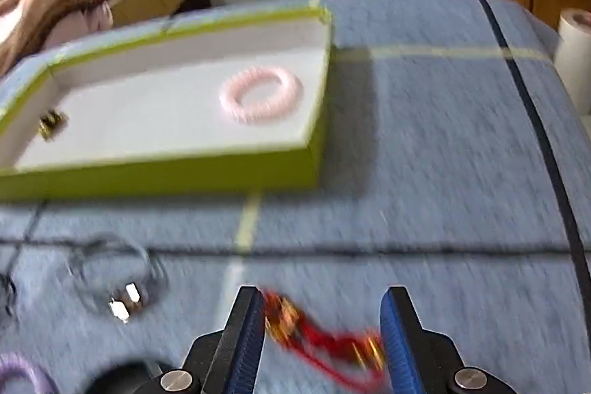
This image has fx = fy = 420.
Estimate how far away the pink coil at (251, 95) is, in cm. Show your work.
Actual size ≈ 5.4 cm
Edges: (220, 101), (301, 86)
Size in the image = √((301 − 220)² + (101 − 86)²) = 82 px
Distance = focal length × actual size / size in the image = 420 × 5.4 / 82 = 27.7 cm
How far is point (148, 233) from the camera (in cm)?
20.9
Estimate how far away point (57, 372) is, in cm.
16.0
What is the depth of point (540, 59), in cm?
26.1
